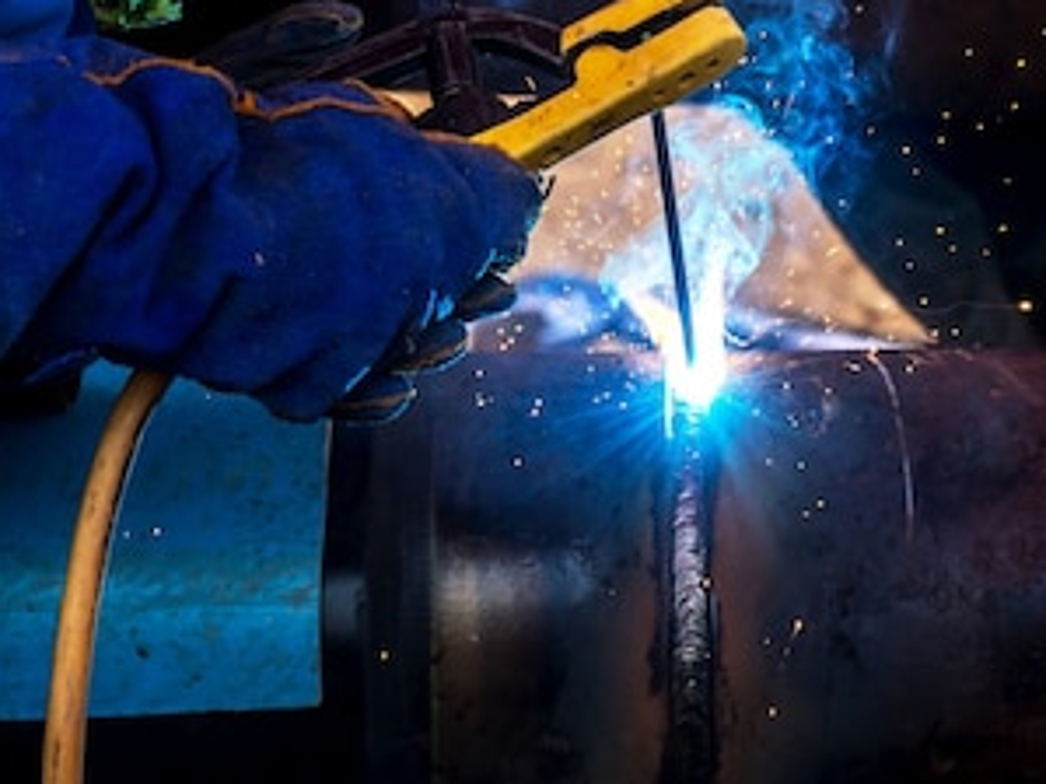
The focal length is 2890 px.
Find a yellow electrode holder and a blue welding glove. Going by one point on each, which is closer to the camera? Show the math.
Yellow electrode holder: at (627, 68), depth ≈ 128.6 cm
Blue welding glove: at (201, 222), depth ≈ 113.6 cm
Depths: 113.6 < 128.6
Answer: blue welding glove
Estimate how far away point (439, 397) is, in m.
1.41
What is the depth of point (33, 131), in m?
1.09
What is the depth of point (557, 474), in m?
1.39
